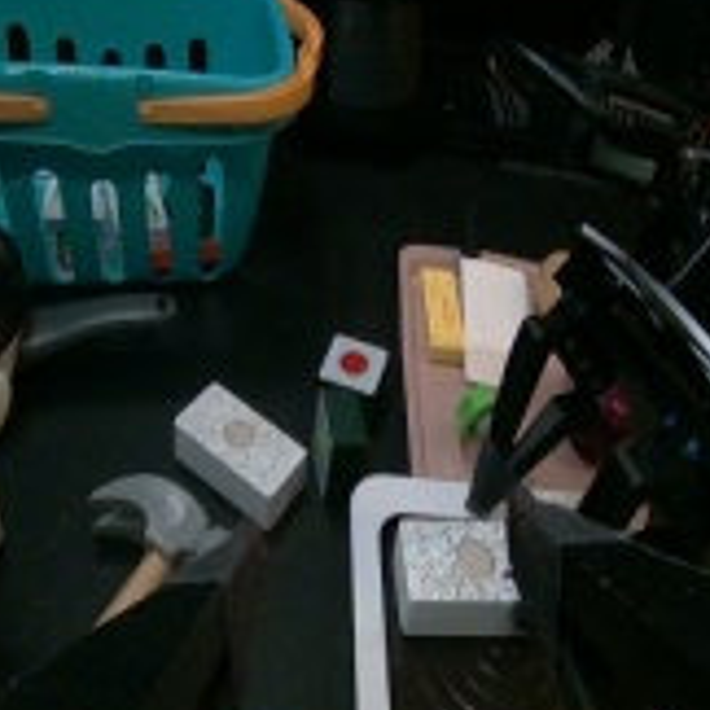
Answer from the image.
- What's nearer the camera in this picture, point [94, 203] or point [449, 212]?
= point [94, 203]
- Nearer to camera: point [67, 225], or point [344, 615]?
= point [344, 615]
- Is point [326, 585] further back in the scene than point [203, 159]? True or false?
= false
- In three-dimensional space, how far apart are point [63, 252] and point [344, 615] (mm)? Roughly is fine. Leave out the unit.
= 259
- Give me the range from the camera to point [63, 252]. In mm, please. Roughly is fine. Leave out the unit.
= 451
- Estimate the real-world distance between point [326, 585] and point [67, 225]. In mm, please. Roughly is fine. Leave out the unit.
= 237
- Any idea how far point [203, 159] is from point [449, 212] (mm)? Roughly is fine. Leave out the unit.
= 236
